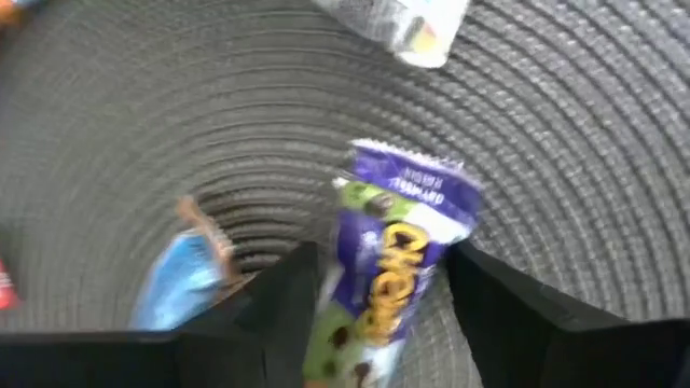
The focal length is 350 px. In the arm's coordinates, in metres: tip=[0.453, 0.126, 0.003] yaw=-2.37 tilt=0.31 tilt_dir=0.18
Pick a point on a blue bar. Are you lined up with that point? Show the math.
Blue bar: pixel (178, 282)
Spot straight below the gripper: (383, 255)
Offset right in the image ≈ -0.062 m
Offset up in the image ≈ -0.009 m
Image right, in the arm's axes = (cos(yaw), sin(yaw)) = (cos(-2.37), sin(-2.37)) = (-0.717, -0.697)
Image up, in the arm's axes = (-sin(yaw), cos(yaw)) = (0.697, -0.717)
Move = offset right * image right + offset up * image up = -0.062 * (-0.717, -0.697) + (-0.009) * (0.697, -0.717) = (0.038, 0.050) m
New position = tip + move = (0.453, 0.126) + (0.038, 0.050) = (0.491, 0.176) m
Length of the move = sqrt(0.038^2 + 0.050^2) = 0.063 m
Lined up (within 0.02 m)? 0.063 >= 0.02, so no
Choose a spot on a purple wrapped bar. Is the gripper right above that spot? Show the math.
Purple wrapped bar: pixel (394, 259)
Spot straight below the gripper: (383, 255)
Offset right in the image ≈ 0.005 m
Offset up in the image ≈ 0.005 m
Image right, in the arm's axes = (cos(yaw), sin(yaw)) = (cos(-2.37), sin(-2.37)) = (-0.717, -0.697)
Image up, in the arm's axes = (-sin(yaw), cos(yaw)) = (0.697, -0.717)
Move = offset right * image right + offset up * image up = 0.005 * (-0.717, -0.697) + 0.005 * (0.697, -0.717) = (0.000, -0.007) m
New position = tip + move = (0.453, 0.126) + (0.000, -0.007) = (0.453, 0.119) m
Length of the move = sqrt(0.000^2 + (-0.007)^2) = 0.007 m
Lined up (within 0.02 m)? 0.007 < 0.02, so yes
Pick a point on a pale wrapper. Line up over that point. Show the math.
Pale wrapper: pixel (404, 25)
Spot straight below the gripper: (383, 255)
Offset right in the image ≈ 0.005 m
Offset up in the image ≈ 0.067 m
Image right, in the arm's axes = (cos(yaw), sin(yaw)) = (cos(-2.37), sin(-2.37)) = (-0.717, -0.697)
Image up, in the arm's axes = (-sin(yaw), cos(yaw)) = (0.697, -0.717)
Move = offset right * image right + offset up * image up = 0.005 * (-0.717, -0.697) + 0.067 * (0.697, -0.717) = (0.043, -0.052) m
New position = tip + move = (0.453, 0.126) + (0.043, -0.052) = (0.496, 0.074) m
Length of the move = sqrt(0.043^2 + (-0.052)^2) = 0.067 m
Already lined up (within 0.02 m)? 0.067 >= 0.02, so no
